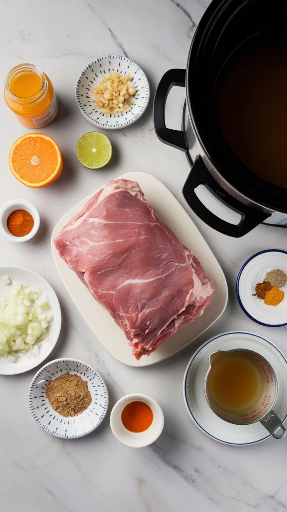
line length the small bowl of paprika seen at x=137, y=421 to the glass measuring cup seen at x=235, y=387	5.8 in.
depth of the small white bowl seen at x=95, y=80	36.9 in.
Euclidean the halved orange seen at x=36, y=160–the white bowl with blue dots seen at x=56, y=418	14.8 in.
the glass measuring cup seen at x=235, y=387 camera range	35.7 in.
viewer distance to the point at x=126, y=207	34.0 in.
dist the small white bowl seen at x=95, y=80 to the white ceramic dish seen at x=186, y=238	10.6 in.
